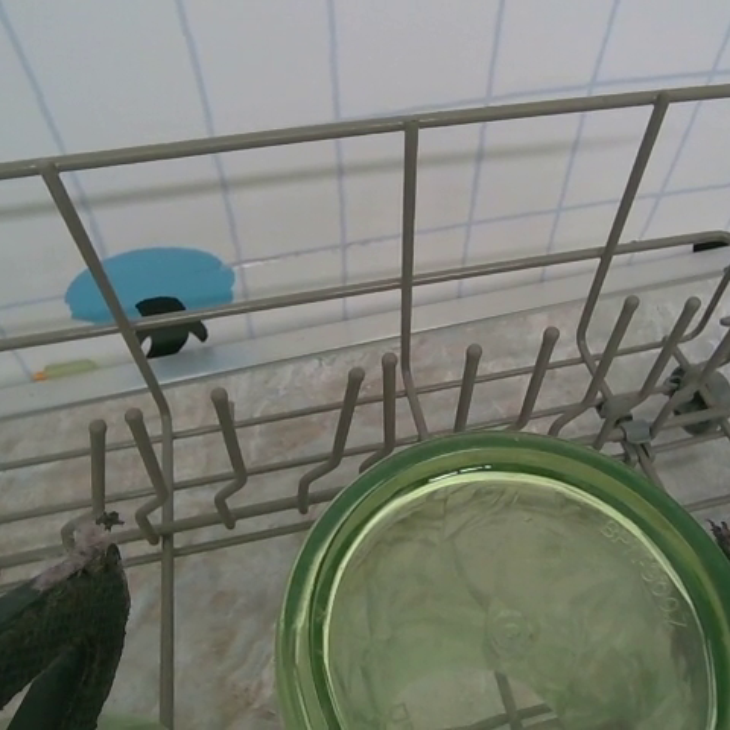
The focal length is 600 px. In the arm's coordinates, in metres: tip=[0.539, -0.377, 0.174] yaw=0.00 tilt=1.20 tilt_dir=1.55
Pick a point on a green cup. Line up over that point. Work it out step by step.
Green cup: at (496, 578)
Where the gripper would land: (414, 573)
Offset right in the image ≈ 0.012 m
Offset up in the image ≈ -0.004 m
Image right, in the arm's axes = (cos(yaw), sin(yaw)) = (cos(0.00), sin(0.00)) = (1.000, 0.000)
Image up, in the arm's axes = (-sin(yaw), cos(yaw)) = (0.000, 1.000)
Move = offset right * image right + offset up * image up = 0.012 * (1.000, 0.000) + (-0.004) * (0.000, 1.000) = (0.012, -0.004) m
New position = tip + move = (0.539, -0.377) + (0.012, -0.004) = (0.551, -0.381) m
Distance to move = sqrt(0.012^2 + (-0.004)^2) = 0.013 m
Already lined up (within 0.02 m)? 0.013 < 0.02, so yes
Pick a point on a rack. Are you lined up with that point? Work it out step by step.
Rack: at (700, 402)
Where the gripper would land: (414, 573)
Offset right in the image ≈ 0.142 m
Offset up in the image ≈ 0.135 m
Image right, in the arm's axes = (cos(yaw), sin(yaw)) = (cos(0.00), sin(0.00)) = (1.000, 0.000)
Image up, in the arm's axes = (-sin(yaw), cos(yaw)) = (0.000, 1.000)
Move = offset right * image right + offset up * image up = 0.142 * (1.000, 0.000) + 0.135 * (0.000, 1.000) = (0.142, 0.135) m
New position = tip + move = (0.539, -0.377) + (0.142, 0.135) = (0.681, -0.242) m
Distance to move = sqrt(0.142^2 + 0.135^2) = 0.196 m
Lined up (within 0.02 m)? 0.196 >= 0.02, so no
